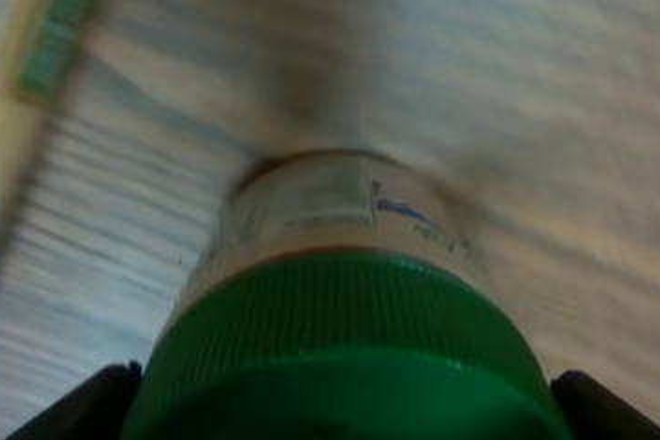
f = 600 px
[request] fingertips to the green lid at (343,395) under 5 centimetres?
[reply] yep
